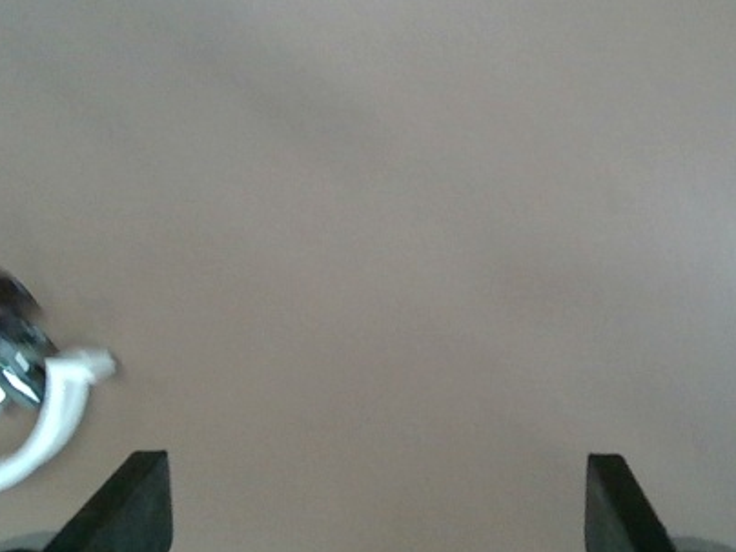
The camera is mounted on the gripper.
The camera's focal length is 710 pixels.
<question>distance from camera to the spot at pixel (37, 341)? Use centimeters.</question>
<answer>~44.5 centimeters.</answer>
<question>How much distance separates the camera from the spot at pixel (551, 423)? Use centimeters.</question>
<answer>~40.3 centimeters.</answer>
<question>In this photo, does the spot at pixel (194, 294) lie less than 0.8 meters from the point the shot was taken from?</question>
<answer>Yes.</answer>
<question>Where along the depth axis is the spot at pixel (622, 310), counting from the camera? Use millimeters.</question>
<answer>~380 millimeters.</answer>
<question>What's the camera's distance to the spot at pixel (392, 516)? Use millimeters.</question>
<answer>~435 millimeters.</answer>
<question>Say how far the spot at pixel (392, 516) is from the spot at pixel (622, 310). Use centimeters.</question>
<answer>~18.5 centimeters.</answer>
